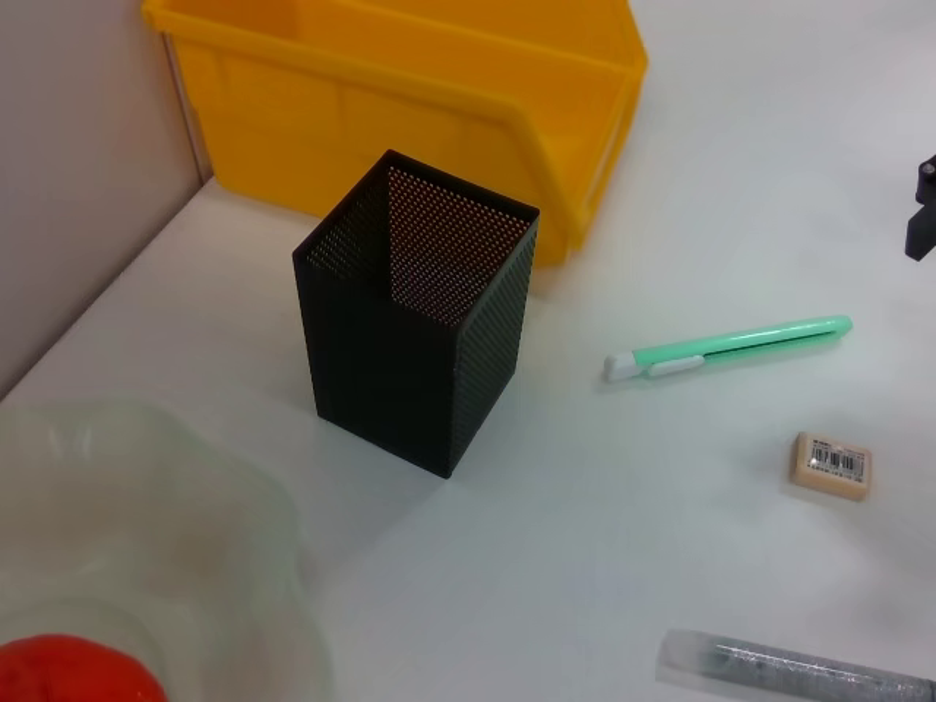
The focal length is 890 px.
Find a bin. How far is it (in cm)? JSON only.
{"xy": [411, 87], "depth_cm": 38.9}
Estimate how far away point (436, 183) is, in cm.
37.0
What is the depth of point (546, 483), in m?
0.403
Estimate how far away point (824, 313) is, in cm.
47.0
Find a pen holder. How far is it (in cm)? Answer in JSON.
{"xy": [417, 329], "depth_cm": 32.5}
